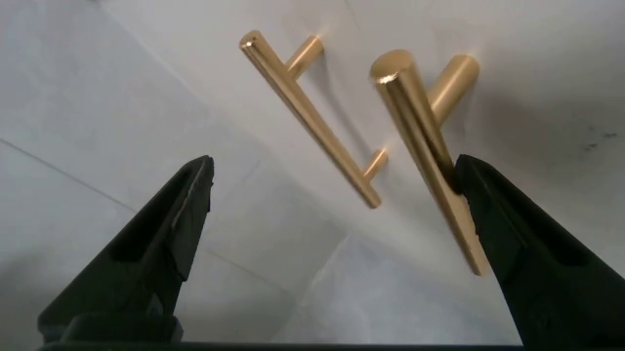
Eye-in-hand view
Operator: How far from the camera would you say the point at (274,288) is?
Robot: It's 28.5 inches away.
Operator: Guess how far the point at (234,221) is from the lens.
Robot: Close to 23.4 inches.
Operator: Of the point at (73,218) and the point at (74,44), which sits deeper in the scene?
Robot: The point at (73,218), it's more distant.
Operator: Please tell me whether the point at (62,97) or the point at (191,123) is farther from the camera.
Robot: The point at (191,123) is further.
Operator: distance from camera to the point at (6,139)?
Robot: I'd say 14.7 inches.
Operator: How long would a straight line from the point at (62,97) to the point at (274,288) be?
Robot: Estimated: 21.0 inches.
